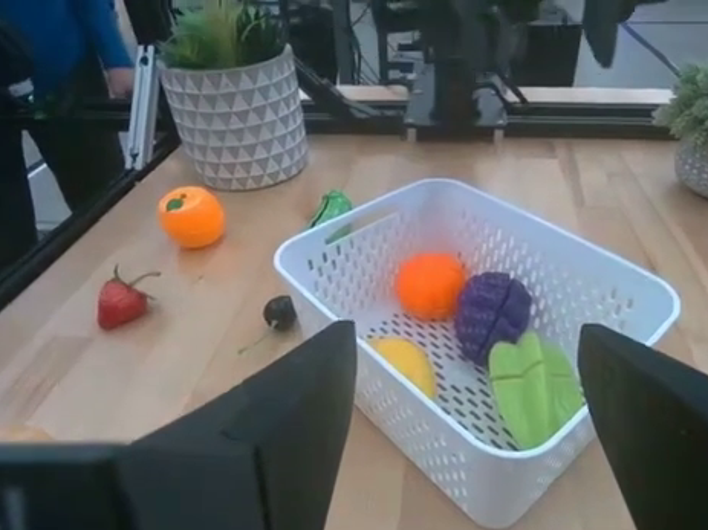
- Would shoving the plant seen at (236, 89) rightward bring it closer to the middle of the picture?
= yes
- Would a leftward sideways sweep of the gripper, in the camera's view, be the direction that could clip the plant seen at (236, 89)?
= yes
